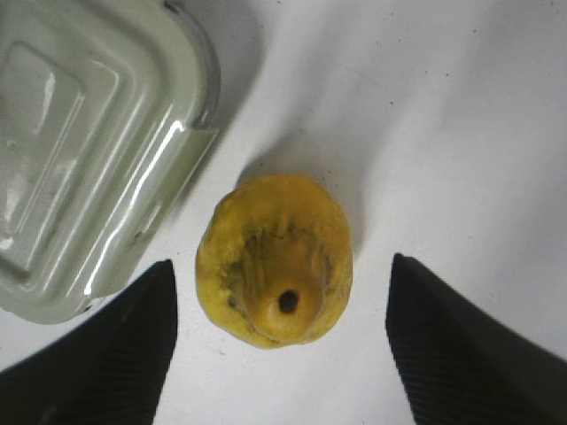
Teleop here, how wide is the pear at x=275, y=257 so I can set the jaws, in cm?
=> 6.3 centimeters.
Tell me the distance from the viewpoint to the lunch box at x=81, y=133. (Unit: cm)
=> 15.2 centimeters.
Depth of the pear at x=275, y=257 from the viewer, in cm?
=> 13.7 centimeters.
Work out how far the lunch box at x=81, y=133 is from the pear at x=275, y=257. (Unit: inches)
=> 3.2 inches.
